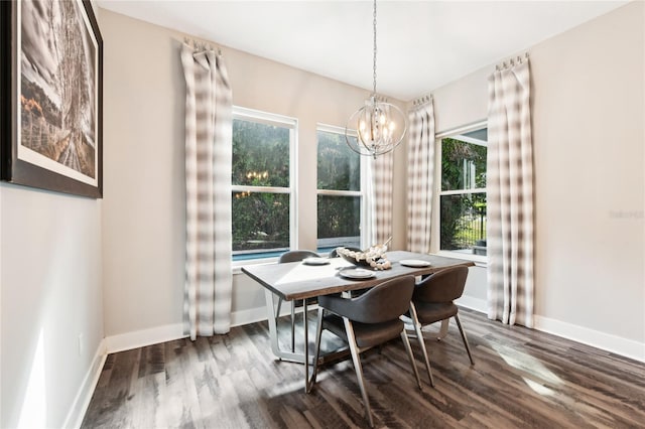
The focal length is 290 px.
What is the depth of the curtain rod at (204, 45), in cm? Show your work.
Opposite edges: (183, 41), (221, 52)
Physical size ≈ 39.1 cm
Size in the image = √((221 - 183)² + (52 - 41)²) = 40 px
Depth = focal length · physical size / size in the image = 290 · 39.1 / 40 = 283.5 cm
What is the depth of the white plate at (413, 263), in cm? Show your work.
Opposite edges: (399, 263), (431, 263)
Physical size ≈ 27.4 cm
Size in the image = 431 - 399 = 32 px
Depth = focal length · physical size / size in the image = 290 · 27.4 / 32 = 248.3 cm
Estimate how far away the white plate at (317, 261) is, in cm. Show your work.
Opposite edges: (302, 261), (329, 261)
Physical size ≈ 24.9 cm
Size in the image = 329 - 302 = 27 px
Depth = focal length · physical size / size in the image = 290 · 24.9 / 27 = 267.4 cm
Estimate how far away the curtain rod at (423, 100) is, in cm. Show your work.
Opposite edges: (411, 105), (433, 97)
Physical size ≈ 34.1 cm
Size in the image = √((433 - 411)² + (105 - 97)²) = 23 px
Depth = focal length · physical size / size in the image = 290 · 34.1 / 23 = 430.0 cm
